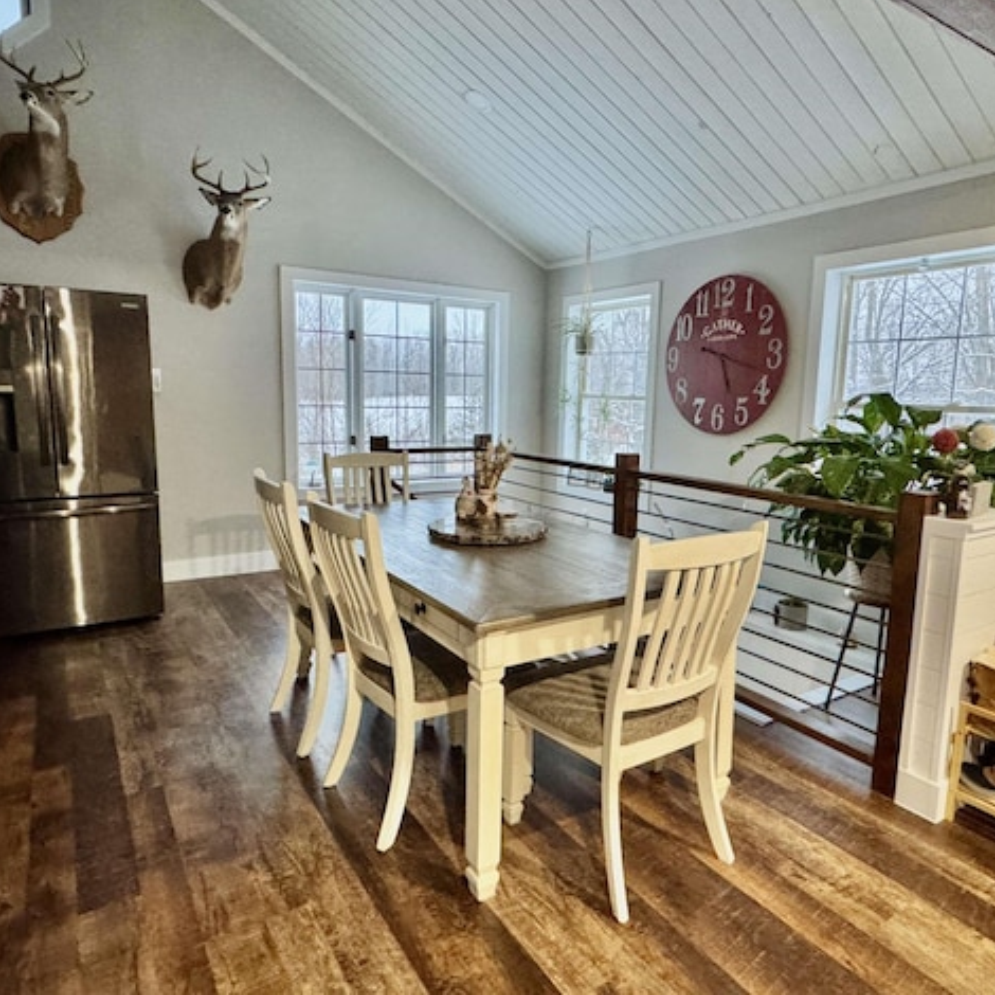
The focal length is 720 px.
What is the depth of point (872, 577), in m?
2.92
